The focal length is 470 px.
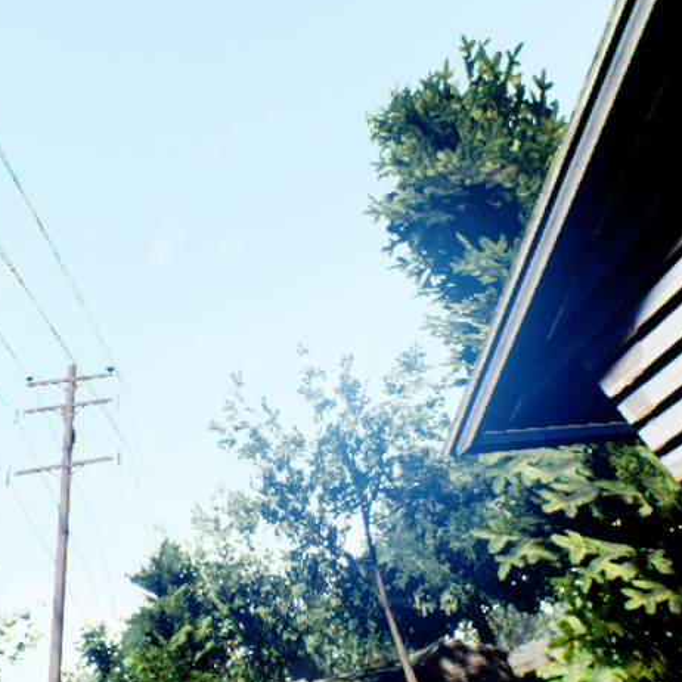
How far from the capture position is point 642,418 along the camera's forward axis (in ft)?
11.6

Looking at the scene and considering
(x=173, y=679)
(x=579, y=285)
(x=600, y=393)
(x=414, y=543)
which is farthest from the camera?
(x=414, y=543)

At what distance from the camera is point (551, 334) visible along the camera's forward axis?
429cm

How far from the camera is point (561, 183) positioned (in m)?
3.64

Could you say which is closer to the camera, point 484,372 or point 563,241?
point 563,241

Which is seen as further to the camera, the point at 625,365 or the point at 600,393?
the point at 600,393

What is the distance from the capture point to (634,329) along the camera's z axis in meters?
3.65

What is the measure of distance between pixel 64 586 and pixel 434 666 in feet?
114

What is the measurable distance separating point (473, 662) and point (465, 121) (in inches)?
1499

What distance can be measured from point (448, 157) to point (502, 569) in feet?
34.9

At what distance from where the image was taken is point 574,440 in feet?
16.7

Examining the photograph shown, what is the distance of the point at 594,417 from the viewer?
16.8ft

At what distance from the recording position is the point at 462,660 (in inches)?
1382

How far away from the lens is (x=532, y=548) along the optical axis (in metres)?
9.56

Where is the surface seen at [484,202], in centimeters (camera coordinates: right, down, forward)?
(380, -362, 1336)

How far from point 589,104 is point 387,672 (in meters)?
41.9

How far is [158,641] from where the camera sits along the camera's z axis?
27.5m

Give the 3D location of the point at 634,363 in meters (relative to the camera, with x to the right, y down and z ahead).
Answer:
(2.14, 0.19, 3.63)

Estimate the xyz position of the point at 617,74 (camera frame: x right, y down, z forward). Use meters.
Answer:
(1.75, -1.68, 3.32)

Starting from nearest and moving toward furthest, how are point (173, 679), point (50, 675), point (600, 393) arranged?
point (600, 393)
point (50, 675)
point (173, 679)

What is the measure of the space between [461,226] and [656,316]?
10.1 meters

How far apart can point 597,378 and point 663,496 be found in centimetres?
483

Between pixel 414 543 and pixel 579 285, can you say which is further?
pixel 414 543
